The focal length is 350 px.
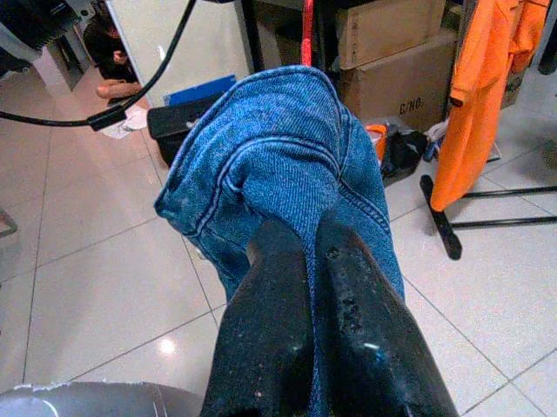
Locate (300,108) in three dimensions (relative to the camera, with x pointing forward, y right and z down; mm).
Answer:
(118, 8, -32)

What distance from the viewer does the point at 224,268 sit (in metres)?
0.14

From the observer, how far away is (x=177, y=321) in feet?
3.57

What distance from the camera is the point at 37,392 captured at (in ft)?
0.98

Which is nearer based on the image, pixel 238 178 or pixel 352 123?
pixel 238 178

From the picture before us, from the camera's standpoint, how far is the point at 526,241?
103.2cm

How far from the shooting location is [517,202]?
1.15m

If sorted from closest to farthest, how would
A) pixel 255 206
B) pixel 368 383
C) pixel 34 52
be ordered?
pixel 368 383
pixel 255 206
pixel 34 52

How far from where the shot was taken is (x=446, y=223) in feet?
3.63

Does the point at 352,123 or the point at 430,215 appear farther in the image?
the point at 430,215

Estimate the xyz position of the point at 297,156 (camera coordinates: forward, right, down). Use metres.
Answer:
(0.112, 0.006, -0.015)

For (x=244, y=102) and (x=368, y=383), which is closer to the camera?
(x=368, y=383)

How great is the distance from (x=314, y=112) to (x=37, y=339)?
1354 millimetres

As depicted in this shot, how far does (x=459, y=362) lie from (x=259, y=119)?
3.113 ft

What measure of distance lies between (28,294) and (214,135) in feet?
4.95

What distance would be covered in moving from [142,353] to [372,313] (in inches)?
44.47

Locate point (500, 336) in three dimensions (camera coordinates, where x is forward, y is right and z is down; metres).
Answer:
(0.867, 0.549, 0.326)

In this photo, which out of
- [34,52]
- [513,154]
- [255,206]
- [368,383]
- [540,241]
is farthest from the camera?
[513,154]

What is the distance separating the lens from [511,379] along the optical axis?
0.80 m

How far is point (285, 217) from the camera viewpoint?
3.83 inches

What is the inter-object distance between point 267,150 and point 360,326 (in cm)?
6.4

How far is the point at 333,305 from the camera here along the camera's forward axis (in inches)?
2.64

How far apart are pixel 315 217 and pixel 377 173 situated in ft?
0.23
